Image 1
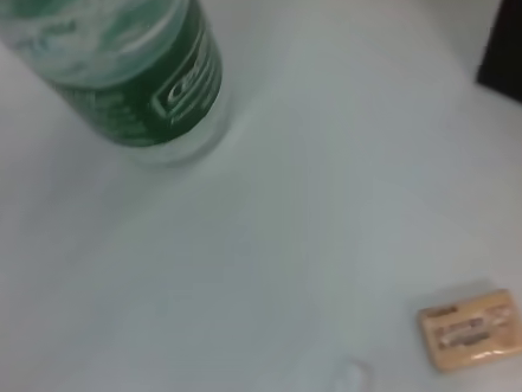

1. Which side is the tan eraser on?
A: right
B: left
A
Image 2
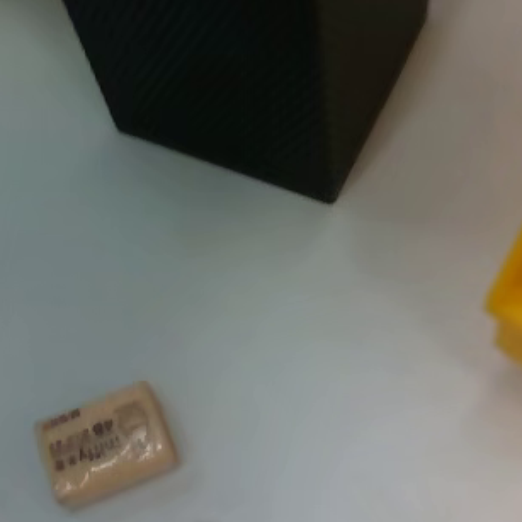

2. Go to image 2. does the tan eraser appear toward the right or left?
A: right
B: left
B
